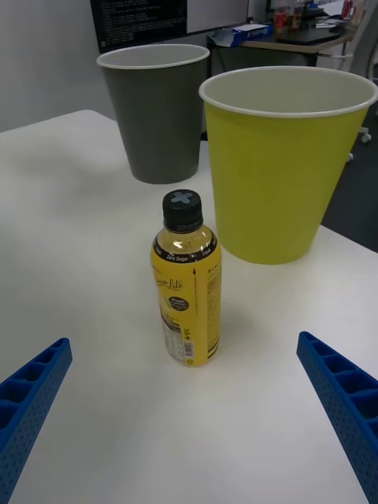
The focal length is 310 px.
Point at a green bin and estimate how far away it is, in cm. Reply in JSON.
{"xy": [284, 166], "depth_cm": 34.5}
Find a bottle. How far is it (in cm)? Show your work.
Location: (187, 279)
Edge pixels: (154, 277), (220, 277)
Apparent size = 220 − 154 = 66 px
True size ≈ 5.9 cm
Distance = focal length × true size / apparent size = 310 × 5.9 / 66 = 27.7 cm
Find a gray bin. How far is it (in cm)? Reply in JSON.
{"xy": [156, 111], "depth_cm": 54.9}
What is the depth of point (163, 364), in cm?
36.0
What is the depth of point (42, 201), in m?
0.647
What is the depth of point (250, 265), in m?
0.472
